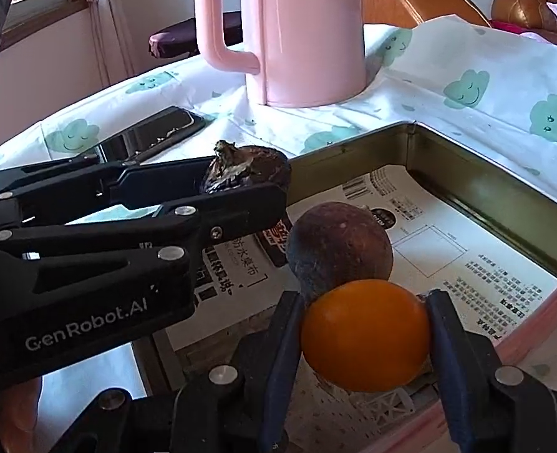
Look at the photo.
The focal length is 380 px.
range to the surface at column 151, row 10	197.2 centimetres
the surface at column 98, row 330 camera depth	8.1 centimetres
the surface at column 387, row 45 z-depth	41.1 centimetres
